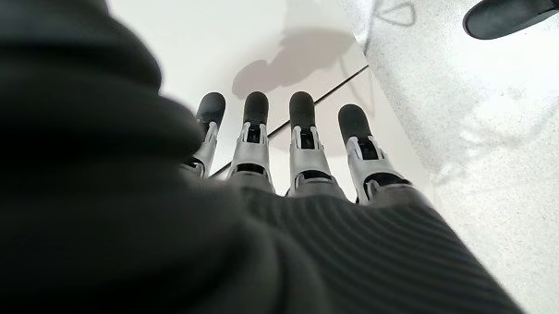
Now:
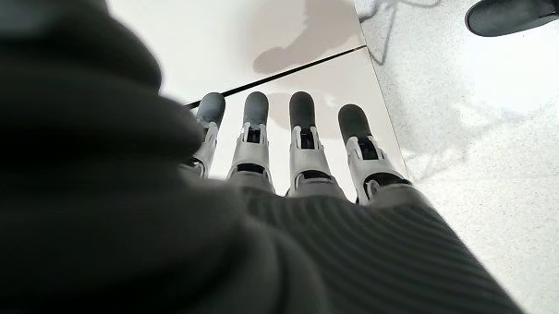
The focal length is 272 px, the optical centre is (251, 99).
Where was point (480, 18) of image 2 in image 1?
[478, 21]
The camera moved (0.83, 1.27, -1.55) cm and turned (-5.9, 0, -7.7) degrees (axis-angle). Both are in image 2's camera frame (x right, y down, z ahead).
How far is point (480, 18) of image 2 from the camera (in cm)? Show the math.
Same point in image 1: (478, 21)
Lens distortion: small
Corrected for the turn = (478, 21) rotated by (5.9, 0, 7.7) degrees = (495, 22)
Parallax in x = 495 − 480 = 15 px
Pixels from centre = 495 − 251 = 244 px
Depth = (focal length × move right − pixels from centre × move ahead) ÷ parallax = (272 × 0.83 − 244 × (-1.55)) ÷ 15 = (225.76 − (-378.2)) ÷ 15 = 603.96 ÷ 15 = 40.3 cm
